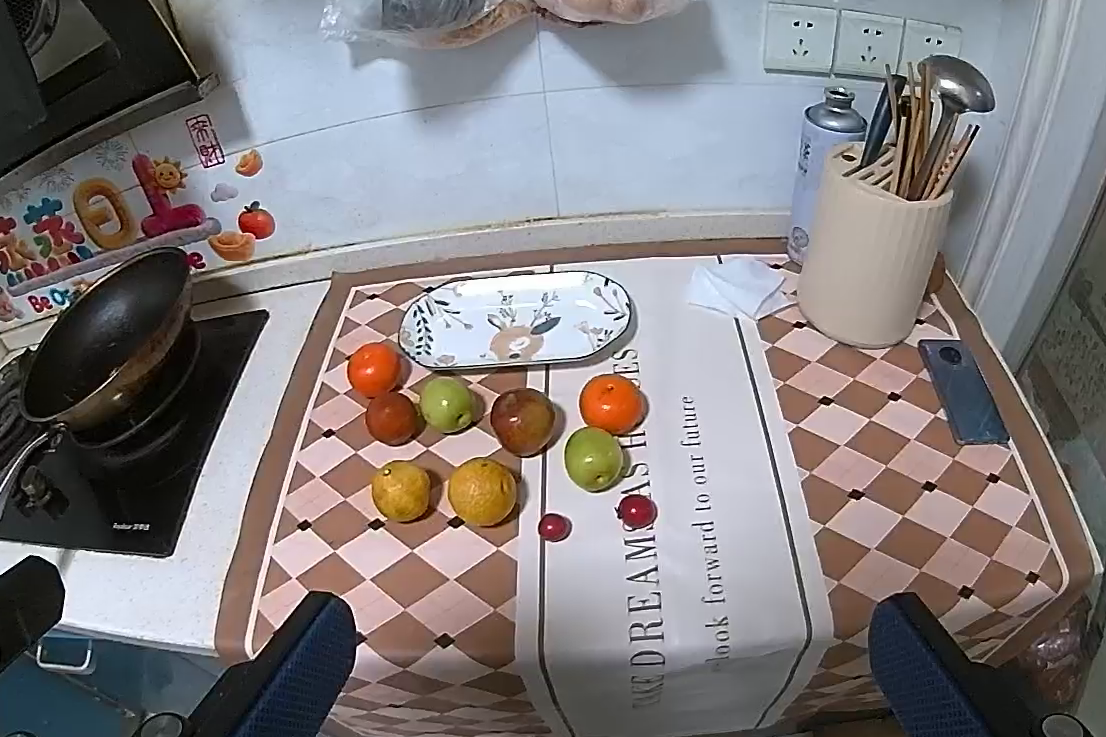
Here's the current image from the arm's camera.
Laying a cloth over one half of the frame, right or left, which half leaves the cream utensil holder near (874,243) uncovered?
Left.
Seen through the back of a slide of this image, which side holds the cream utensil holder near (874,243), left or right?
Left.
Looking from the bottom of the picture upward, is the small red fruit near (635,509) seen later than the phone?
No.
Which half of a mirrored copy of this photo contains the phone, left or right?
Left.
